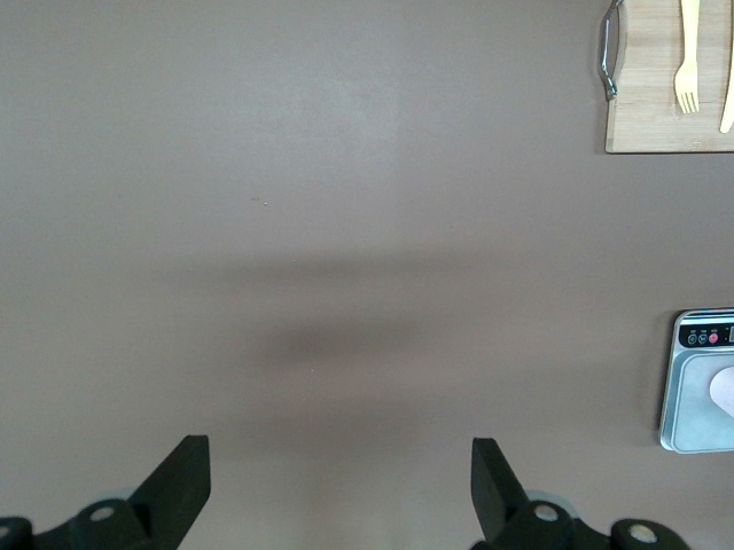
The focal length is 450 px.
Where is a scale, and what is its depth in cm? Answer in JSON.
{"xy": [696, 424], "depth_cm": 58.9}
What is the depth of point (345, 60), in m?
0.491
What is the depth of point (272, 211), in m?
0.522
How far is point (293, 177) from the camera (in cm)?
51.5
